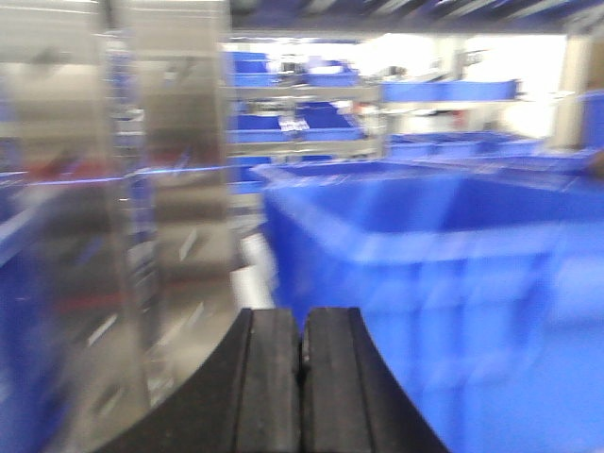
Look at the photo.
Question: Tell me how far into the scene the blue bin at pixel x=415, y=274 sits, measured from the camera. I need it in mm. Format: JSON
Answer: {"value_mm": 243}

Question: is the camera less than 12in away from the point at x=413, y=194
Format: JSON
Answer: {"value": false}

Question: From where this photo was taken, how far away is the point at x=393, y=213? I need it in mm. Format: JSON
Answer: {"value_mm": 691}

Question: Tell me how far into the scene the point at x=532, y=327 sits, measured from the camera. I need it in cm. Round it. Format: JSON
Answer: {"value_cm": 26}

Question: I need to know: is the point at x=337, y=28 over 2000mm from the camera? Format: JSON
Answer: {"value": false}

